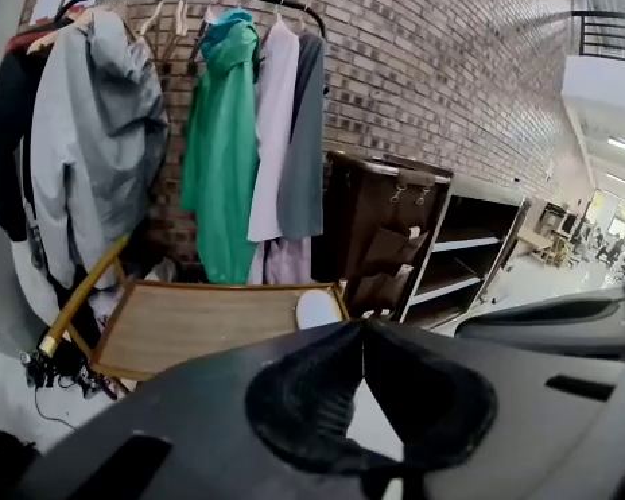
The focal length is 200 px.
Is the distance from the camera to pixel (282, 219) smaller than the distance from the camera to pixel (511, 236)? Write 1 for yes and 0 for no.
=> 1
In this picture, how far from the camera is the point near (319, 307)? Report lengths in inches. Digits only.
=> 21.7
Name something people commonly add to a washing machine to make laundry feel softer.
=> Fabric softener
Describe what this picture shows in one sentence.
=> A wide-angle view from a robot or gripper camera shows clothes hanging on a rack against a brick wall, with a wooden-framed tray-like piece and a dark brown cabinet with shelves nearby.
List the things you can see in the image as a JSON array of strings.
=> ["hanging clothes", "clothes rack", "hangers", "brick wall", "wooden-framed tray-like piece", "white oval object", "dark brown cabinet", "shelves", "black gripper", "cable", "railing", "ceiling lights"]
